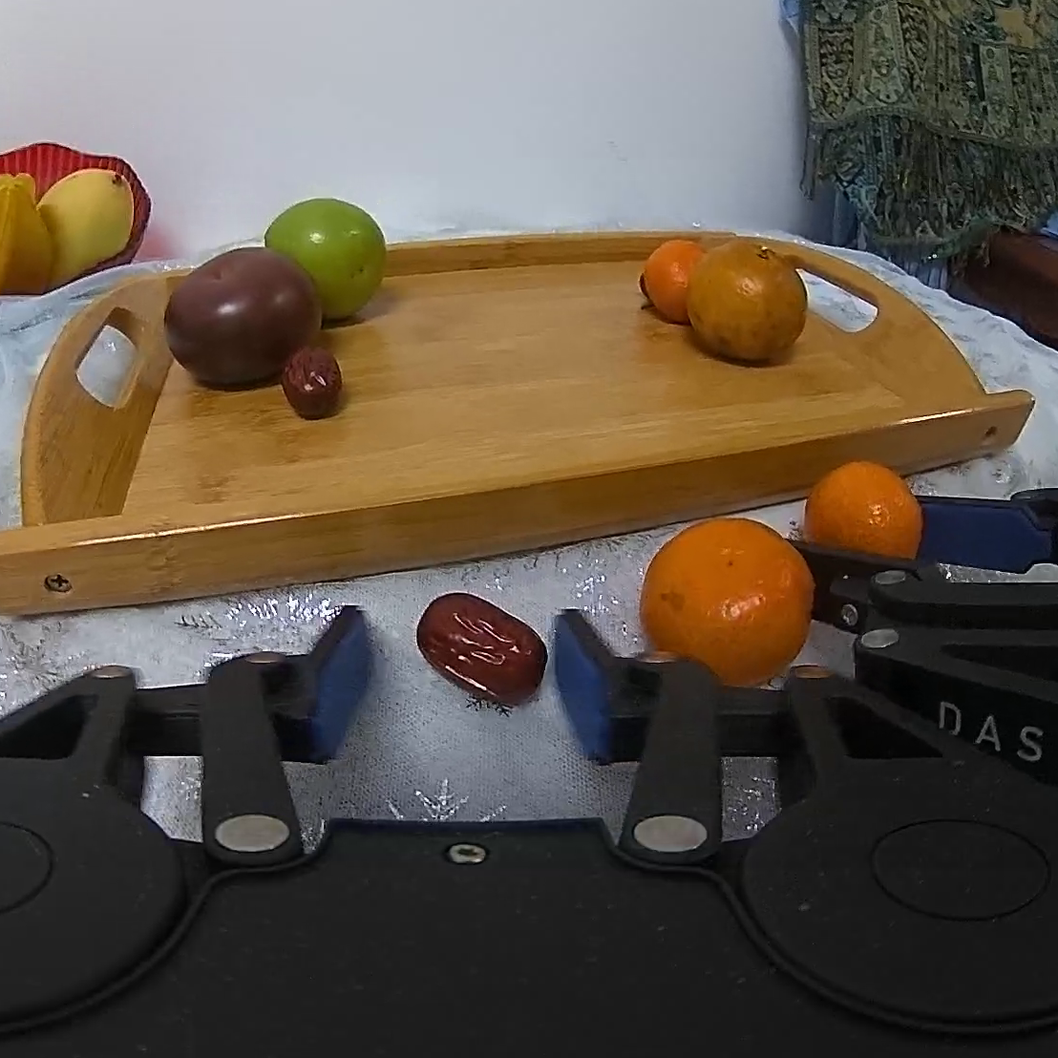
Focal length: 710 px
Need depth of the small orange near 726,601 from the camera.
148 millimetres
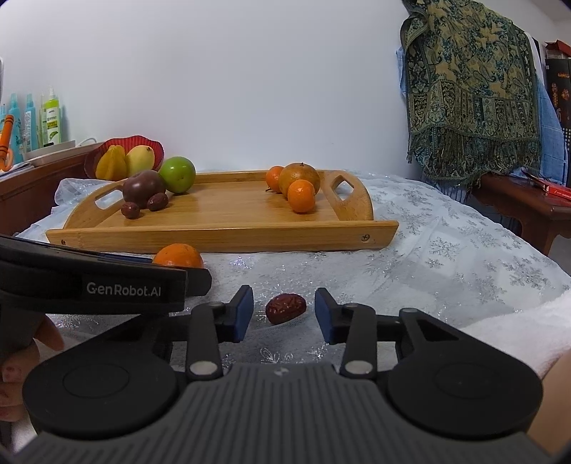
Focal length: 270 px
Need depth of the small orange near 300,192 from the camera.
287 millimetres
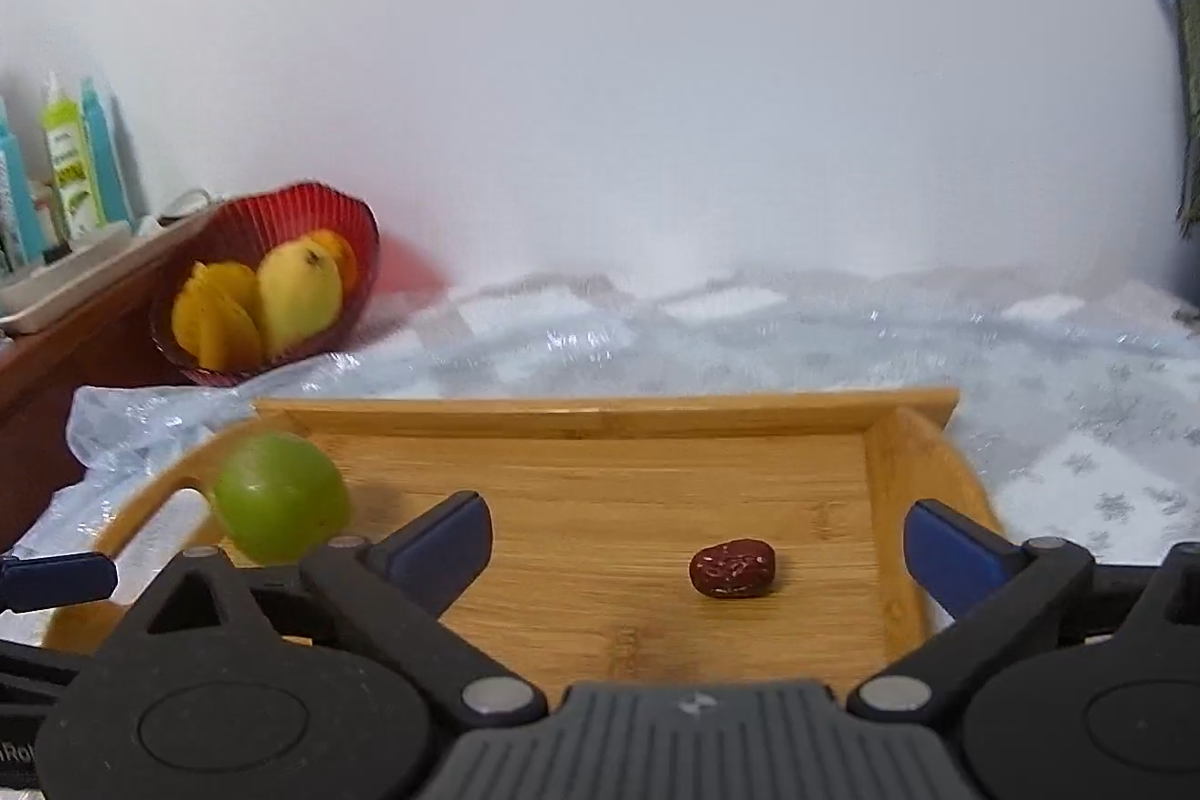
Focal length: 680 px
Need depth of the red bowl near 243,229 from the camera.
538 millimetres
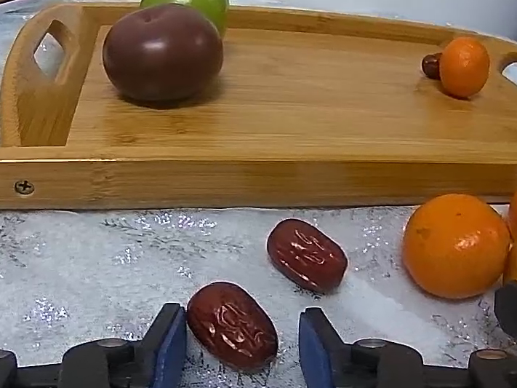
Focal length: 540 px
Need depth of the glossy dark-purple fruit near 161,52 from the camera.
268 millimetres
